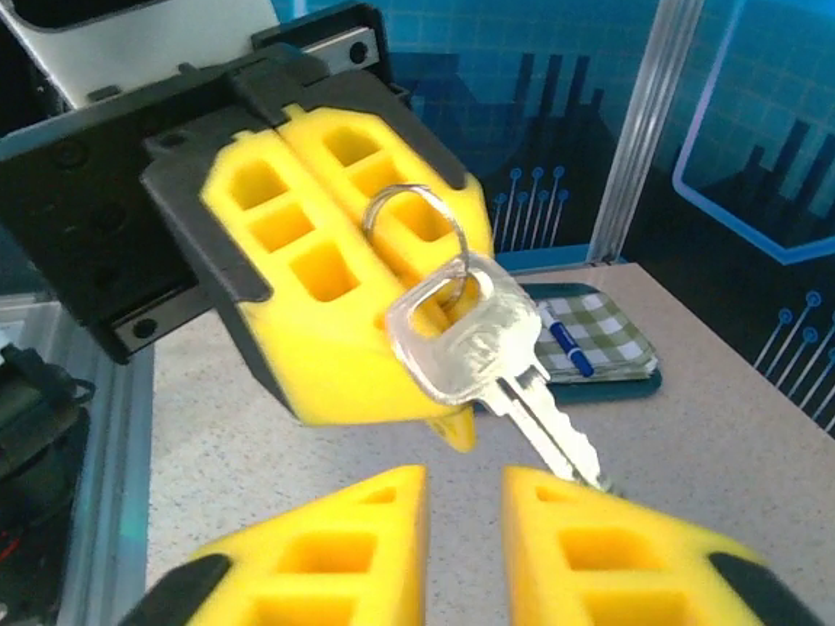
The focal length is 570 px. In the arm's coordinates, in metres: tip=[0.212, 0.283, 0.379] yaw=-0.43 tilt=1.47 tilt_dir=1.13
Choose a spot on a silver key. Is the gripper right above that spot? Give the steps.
Silver key: pixel (477, 337)
Where the gripper would land: below the picture
Offset right in the picture ≈ -0.001 m
Offset up in the picture ≈ 0.013 m
Picture right, in the arm's axes = (cos(yaw), sin(yaw)) = (cos(-0.43), sin(-0.43)) = (0.909, -0.417)
Picture up, in the arm's axes = (-sin(yaw), cos(yaw)) = (0.417, 0.909)
Move = offset right × picture right + offset up × picture up = -0.001 × (0.909, -0.417) + 0.013 × (0.417, 0.909) = (0.005, 0.012) m
New position = tip + move = (0.212, 0.283) + (0.005, 0.012) = (0.217, 0.295) m
Length of the move = √(0.005² + 0.012²) = 0.013 m
Lined up (within 0.02 m)? 0.013 < 0.02, so yes
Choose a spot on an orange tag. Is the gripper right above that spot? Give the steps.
Orange tag: pixel (458, 430)
Where the gripper would land: below the picture
Offset right in the picture ≈ 0.000 m
Offset up in the picture ≈ 0.022 m
Picture right, in the arm's axes = (cos(yaw), sin(yaw)) = (cos(-0.43), sin(-0.43)) = (0.909, -0.417)
Picture up, in the arm's axes = (-sin(yaw), cos(yaw)) = (0.417, 0.909)
Move = offset right × picture right + offset up × picture up = 0.000 × (0.909, -0.417) + 0.022 × (0.417, 0.909) = (0.009, 0.020) m
New position = tip + move = (0.212, 0.283) + (0.009, 0.020) = (0.221, 0.303) m
Length of the move = √(0.009² + 0.020²) = 0.022 m
Lined up (within 0.02 m)? 0.022 ≥ 0.02, so no
